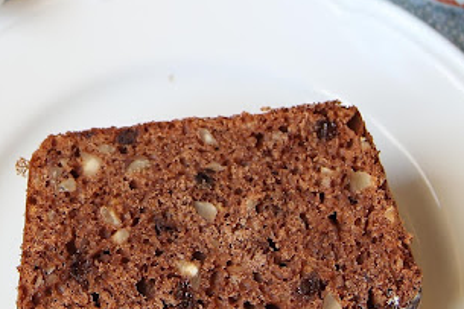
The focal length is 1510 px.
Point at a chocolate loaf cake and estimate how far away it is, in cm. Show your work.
Pixel: (210, 258)
Edge pixels: (22, 279), (408, 236)
Size in the image = √((408 - 22)² + (279 - 236)²) = 388 px
Physical size ≈ 10.5 cm
Distance from the camera = focal length × physical size / size in the image = 1510 × 10.5 / 388 = 40.9 cm
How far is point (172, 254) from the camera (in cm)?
41.0
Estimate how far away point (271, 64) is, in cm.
45.4
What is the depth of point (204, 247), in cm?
41.1
